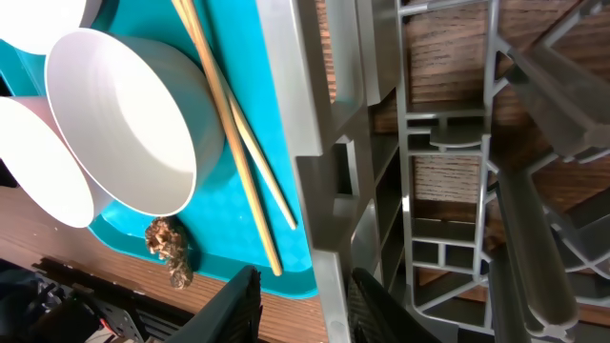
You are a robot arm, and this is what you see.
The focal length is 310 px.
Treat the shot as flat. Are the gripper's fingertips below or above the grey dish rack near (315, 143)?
below

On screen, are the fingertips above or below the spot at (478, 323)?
above

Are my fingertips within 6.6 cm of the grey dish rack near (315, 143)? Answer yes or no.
yes

